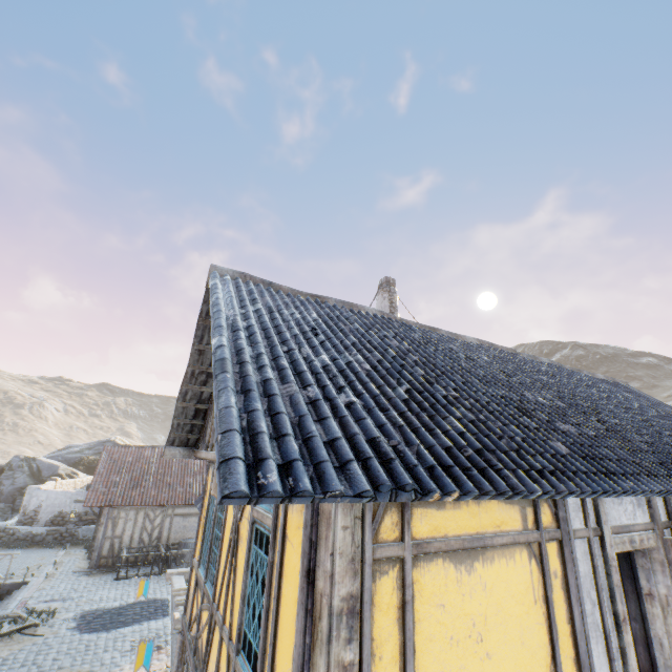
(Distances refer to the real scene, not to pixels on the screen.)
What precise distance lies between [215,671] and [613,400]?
29.8ft

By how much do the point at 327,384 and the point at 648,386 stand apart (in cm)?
10267

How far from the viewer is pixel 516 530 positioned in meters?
3.40

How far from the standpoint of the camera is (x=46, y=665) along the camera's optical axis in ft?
31.6

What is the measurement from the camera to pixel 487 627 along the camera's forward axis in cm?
293

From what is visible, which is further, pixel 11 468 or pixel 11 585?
pixel 11 468

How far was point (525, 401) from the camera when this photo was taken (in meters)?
5.06

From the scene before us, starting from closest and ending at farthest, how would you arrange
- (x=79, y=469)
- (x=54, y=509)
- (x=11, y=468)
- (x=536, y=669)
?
1. (x=536, y=669)
2. (x=54, y=509)
3. (x=11, y=468)
4. (x=79, y=469)

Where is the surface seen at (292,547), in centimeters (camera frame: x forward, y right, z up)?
(295, -38, -186)

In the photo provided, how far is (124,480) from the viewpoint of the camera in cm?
1916

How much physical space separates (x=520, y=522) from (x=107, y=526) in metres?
21.3

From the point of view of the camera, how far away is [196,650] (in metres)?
5.05

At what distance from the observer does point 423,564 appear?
2801 mm

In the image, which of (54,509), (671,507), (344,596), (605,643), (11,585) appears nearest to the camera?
(344,596)

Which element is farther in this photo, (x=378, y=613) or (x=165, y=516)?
(x=165, y=516)

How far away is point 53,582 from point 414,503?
2074cm

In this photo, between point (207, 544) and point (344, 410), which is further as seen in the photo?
point (207, 544)

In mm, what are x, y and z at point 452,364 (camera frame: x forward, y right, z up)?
(5488, 1895, -472)

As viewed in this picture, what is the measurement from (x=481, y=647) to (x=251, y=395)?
2.90 m

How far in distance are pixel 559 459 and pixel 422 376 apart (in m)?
1.68

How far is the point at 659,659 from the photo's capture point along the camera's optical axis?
14.1 ft

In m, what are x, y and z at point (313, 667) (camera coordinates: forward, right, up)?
(2.36, -0.16, -2.33)

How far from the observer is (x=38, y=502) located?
21.5m
